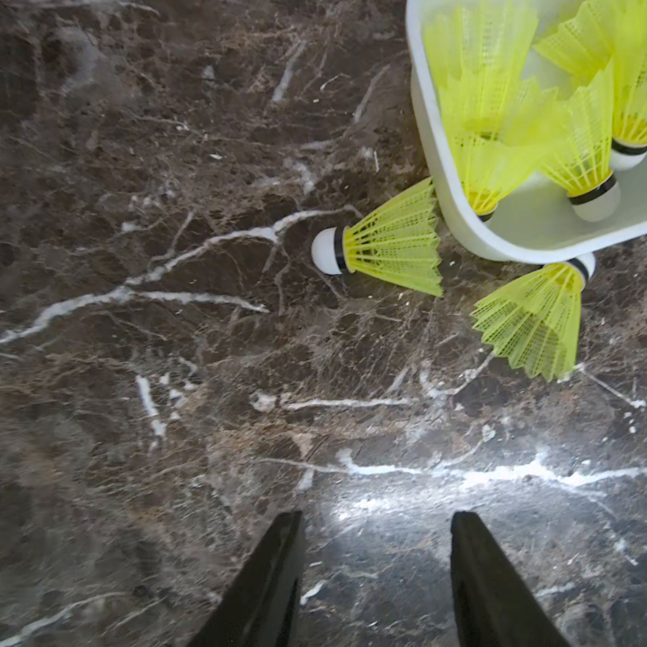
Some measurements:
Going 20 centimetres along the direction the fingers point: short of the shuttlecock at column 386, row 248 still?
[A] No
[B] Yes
A
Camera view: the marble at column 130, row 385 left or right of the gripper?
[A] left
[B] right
A
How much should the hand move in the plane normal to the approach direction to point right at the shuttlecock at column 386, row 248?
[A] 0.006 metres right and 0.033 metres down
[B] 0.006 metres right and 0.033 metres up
B
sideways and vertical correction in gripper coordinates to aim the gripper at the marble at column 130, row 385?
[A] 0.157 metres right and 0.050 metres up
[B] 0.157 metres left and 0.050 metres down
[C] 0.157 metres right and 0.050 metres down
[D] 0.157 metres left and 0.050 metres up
B
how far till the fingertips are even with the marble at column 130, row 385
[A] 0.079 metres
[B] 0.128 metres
B
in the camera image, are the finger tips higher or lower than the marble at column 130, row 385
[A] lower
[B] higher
A
